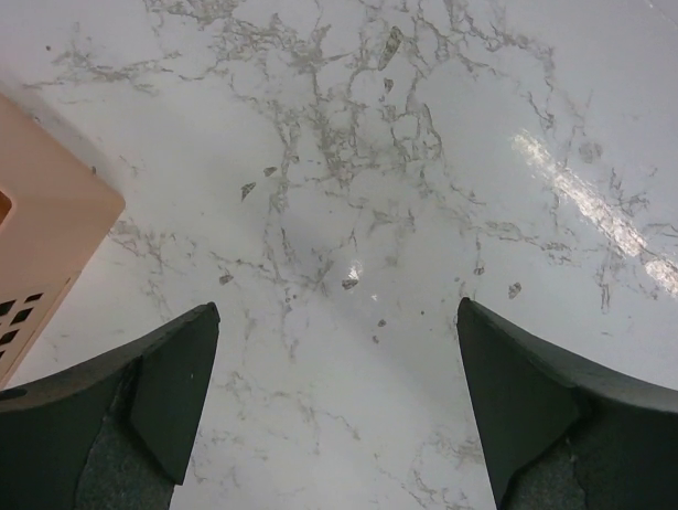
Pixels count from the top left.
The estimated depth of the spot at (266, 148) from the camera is 28.2 centimetres.
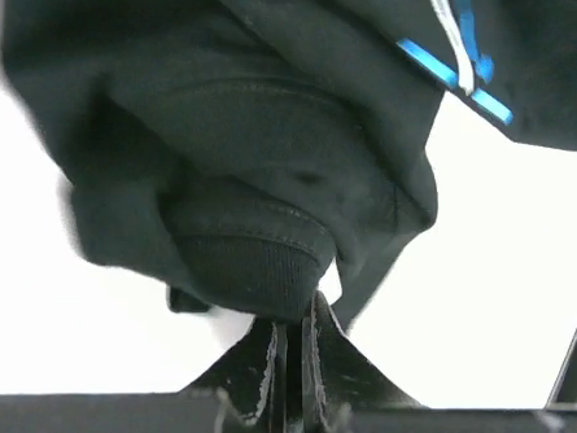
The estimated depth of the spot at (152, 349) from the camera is 19.7 centimetres.
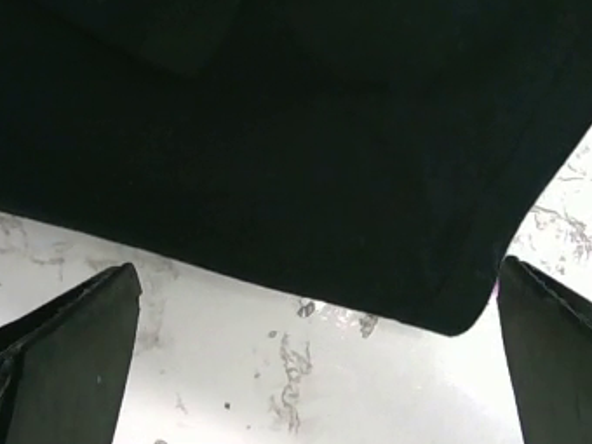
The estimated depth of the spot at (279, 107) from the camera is 21.9 centimetres.
